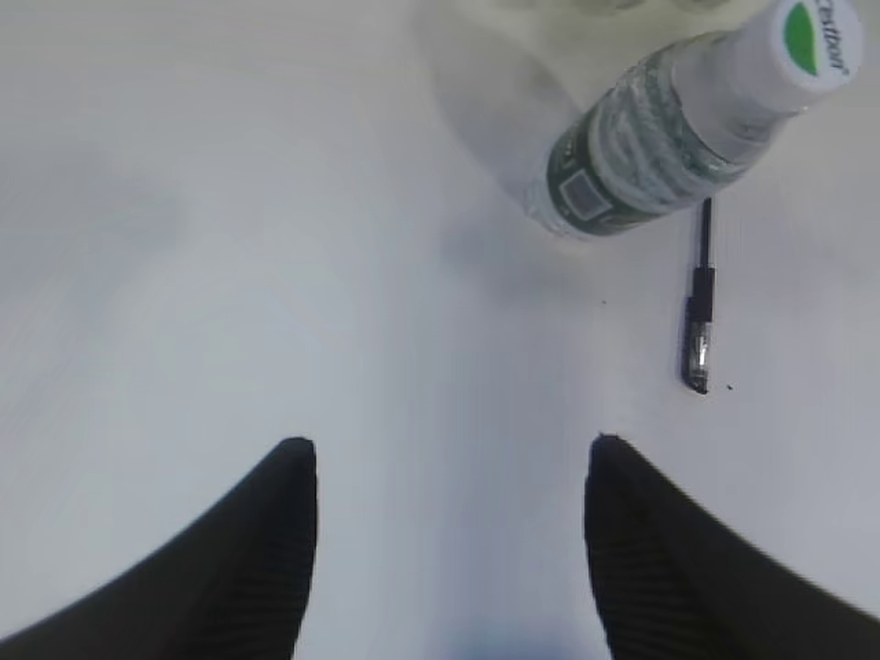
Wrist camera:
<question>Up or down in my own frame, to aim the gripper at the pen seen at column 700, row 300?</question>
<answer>down</answer>
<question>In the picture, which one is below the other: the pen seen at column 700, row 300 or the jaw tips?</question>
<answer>the jaw tips</answer>
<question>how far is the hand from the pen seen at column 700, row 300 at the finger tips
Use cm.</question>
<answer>28.5 centimeters</answer>
